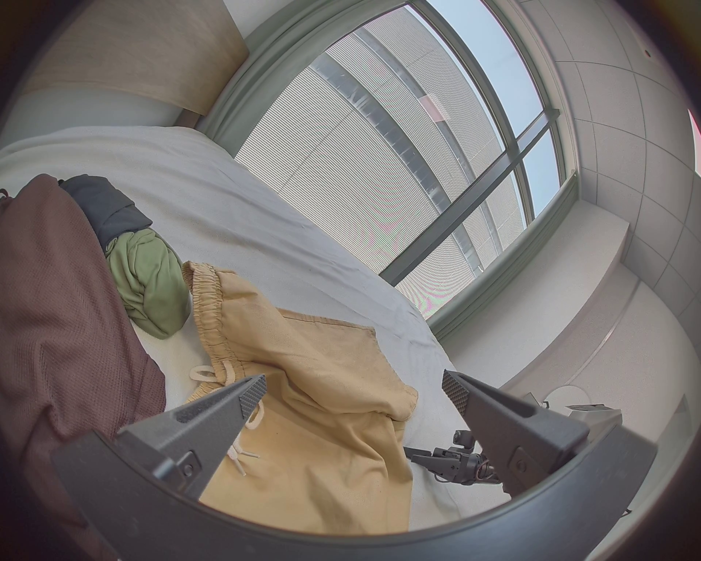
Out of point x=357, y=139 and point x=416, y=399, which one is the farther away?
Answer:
point x=357, y=139
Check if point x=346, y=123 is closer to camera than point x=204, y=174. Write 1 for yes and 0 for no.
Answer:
0
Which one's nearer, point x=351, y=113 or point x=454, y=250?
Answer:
point x=351, y=113
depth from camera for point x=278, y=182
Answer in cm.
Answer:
100
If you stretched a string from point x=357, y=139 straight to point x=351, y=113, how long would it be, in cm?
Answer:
16
